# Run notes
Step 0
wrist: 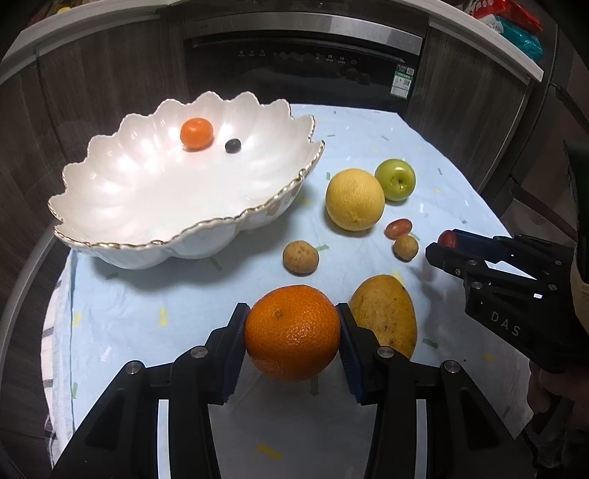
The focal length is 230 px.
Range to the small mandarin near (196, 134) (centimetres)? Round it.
It's about 26 cm away.
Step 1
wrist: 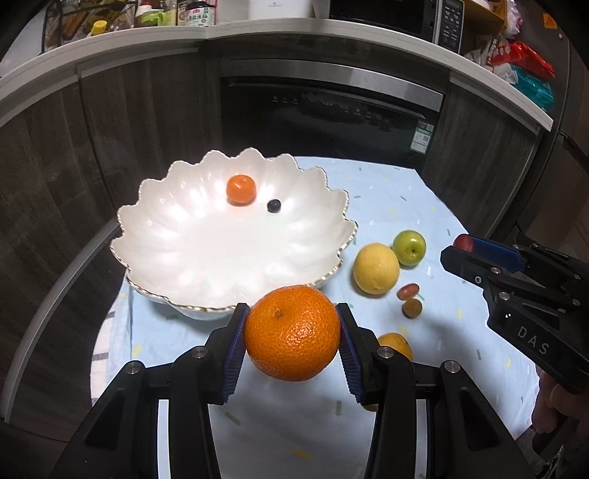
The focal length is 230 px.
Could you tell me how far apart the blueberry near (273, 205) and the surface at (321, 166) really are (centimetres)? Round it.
Roughly 19 cm.
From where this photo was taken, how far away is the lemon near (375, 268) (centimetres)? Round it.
The lemon near (375, 268) sits about 23 cm away.
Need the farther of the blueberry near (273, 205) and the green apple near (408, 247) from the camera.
The blueberry is more distant.
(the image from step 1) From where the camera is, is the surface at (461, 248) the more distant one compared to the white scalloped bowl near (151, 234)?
no
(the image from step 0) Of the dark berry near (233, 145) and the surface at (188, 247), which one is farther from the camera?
The dark berry near (233, 145) sits farther back.
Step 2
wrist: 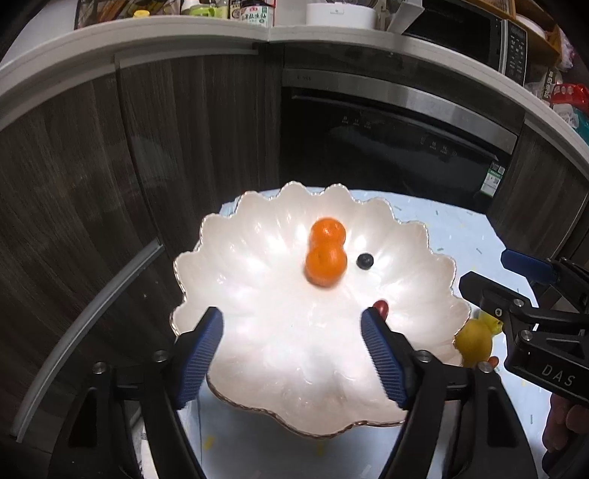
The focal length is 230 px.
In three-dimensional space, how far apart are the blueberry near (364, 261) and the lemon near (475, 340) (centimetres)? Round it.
Roughly 16 cm in a straight line.
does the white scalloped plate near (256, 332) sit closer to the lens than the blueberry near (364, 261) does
yes
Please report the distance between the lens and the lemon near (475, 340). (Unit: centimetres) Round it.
Looks like 16 cm.
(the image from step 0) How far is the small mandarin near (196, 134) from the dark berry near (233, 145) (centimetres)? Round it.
My estimate is 5 cm.
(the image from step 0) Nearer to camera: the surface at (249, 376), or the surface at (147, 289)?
The closer one is the surface at (249, 376).
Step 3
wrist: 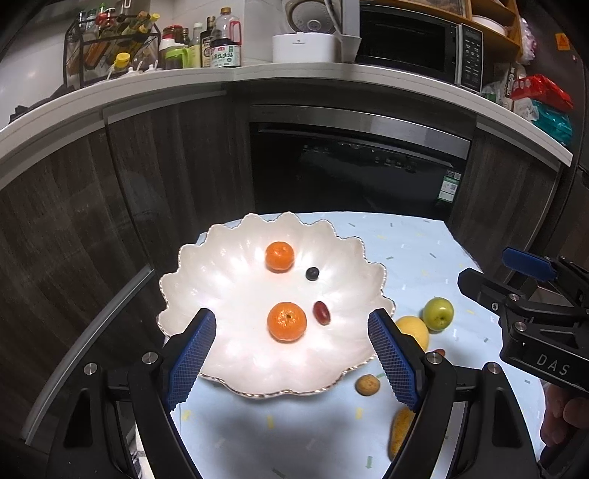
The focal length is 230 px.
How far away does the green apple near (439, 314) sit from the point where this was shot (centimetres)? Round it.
The camera is 26 cm from the green apple near (439, 314).
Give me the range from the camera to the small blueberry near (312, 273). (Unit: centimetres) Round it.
The camera is 34 cm from the small blueberry near (312, 273).
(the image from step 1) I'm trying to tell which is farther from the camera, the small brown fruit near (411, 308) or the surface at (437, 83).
The surface at (437, 83), by depth.
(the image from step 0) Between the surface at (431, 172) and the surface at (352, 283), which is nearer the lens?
Pretty sure it's the surface at (352, 283).
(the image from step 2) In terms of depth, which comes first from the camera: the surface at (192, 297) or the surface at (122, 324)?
The surface at (192, 297), by the look of it.
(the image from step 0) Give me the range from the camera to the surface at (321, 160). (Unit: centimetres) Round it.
Depth: 29 cm.
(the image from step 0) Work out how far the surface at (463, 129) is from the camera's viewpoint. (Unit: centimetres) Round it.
Close to 43 cm.
